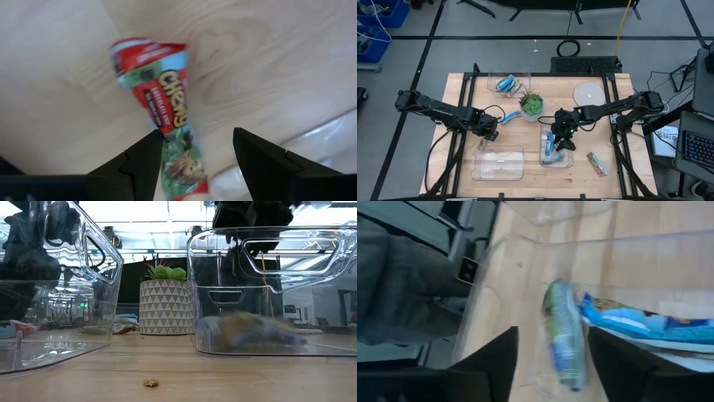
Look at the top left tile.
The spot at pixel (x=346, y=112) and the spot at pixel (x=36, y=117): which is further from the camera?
Of the pair the spot at pixel (x=346, y=112) and the spot at pixel (x=36, y=117), the one farther out is the spot at pixel (x=346, y=112).

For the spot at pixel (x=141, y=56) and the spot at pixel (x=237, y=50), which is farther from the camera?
In terms of distance to the camera, between the spot at pixel (x=141, y=56) and the spot at pixel (x=237, y=50) the larger belongs to the spot at pixel (x=237, y=50).

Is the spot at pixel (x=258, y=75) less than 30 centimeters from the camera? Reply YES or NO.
YES.

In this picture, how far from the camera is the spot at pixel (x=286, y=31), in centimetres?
The camera is separated from the spot at pixel (x=286, y=31) by 11.5 centimeters.

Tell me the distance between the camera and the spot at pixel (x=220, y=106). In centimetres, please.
Measured from the camera, the spot at pixel (x=220, y=106) is 13.4 centimeters away.

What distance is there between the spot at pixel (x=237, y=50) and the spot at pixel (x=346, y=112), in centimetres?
The spot at pixel (x=346, y=112) lies at a distance from the spot at pixel (x=237, y=50) of about 12.5 centimeters.

